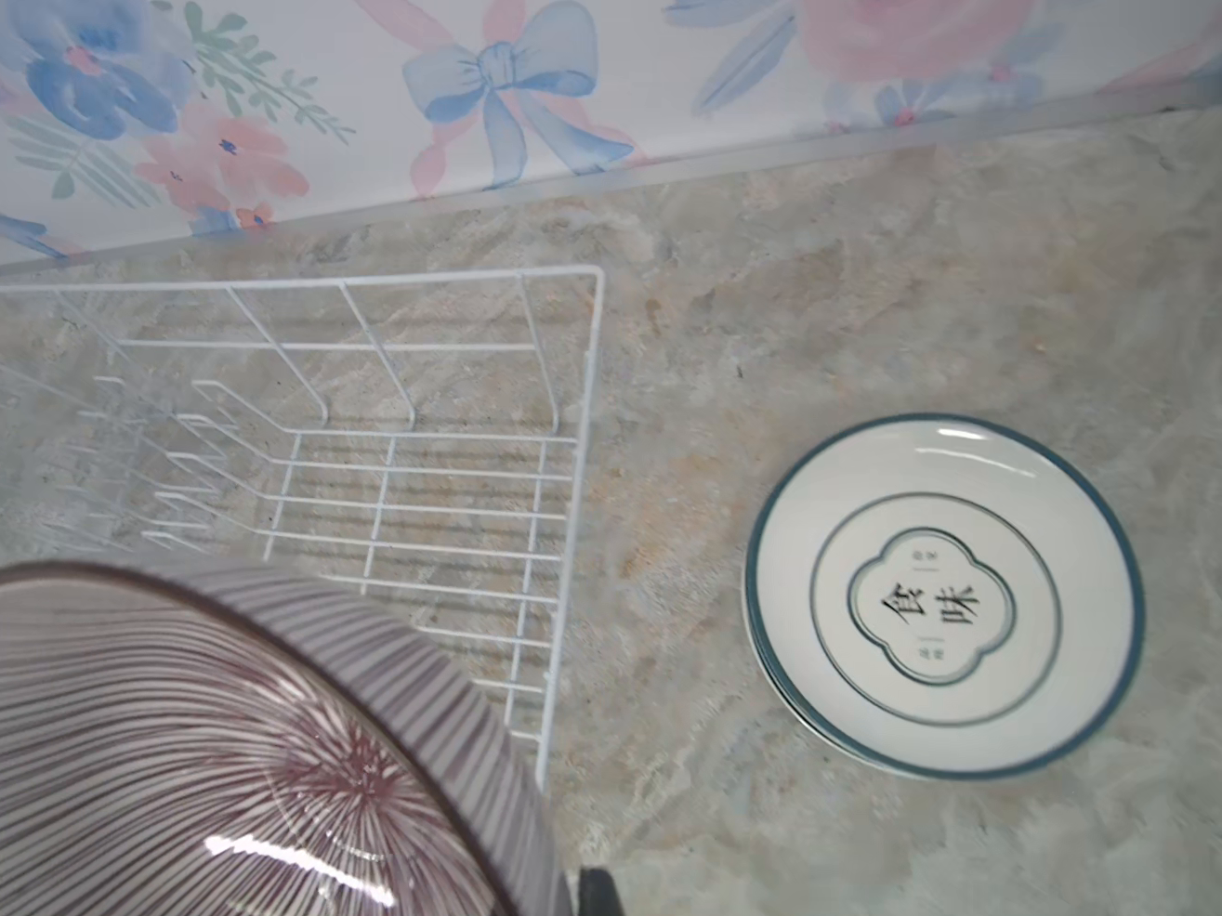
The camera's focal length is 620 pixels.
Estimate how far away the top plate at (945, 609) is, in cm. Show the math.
Actual span: about 17.8 cm
Edge pixels: (944, 415), (944, 776)
Span in the image = 776 - 415 = 361 px
Distance from the camera = focal length * actual span / span in the image = 620 * 17.8 / 361 = 30.6 cm
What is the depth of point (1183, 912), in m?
0.296
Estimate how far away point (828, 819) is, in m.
0.340
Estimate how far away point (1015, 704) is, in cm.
30.8
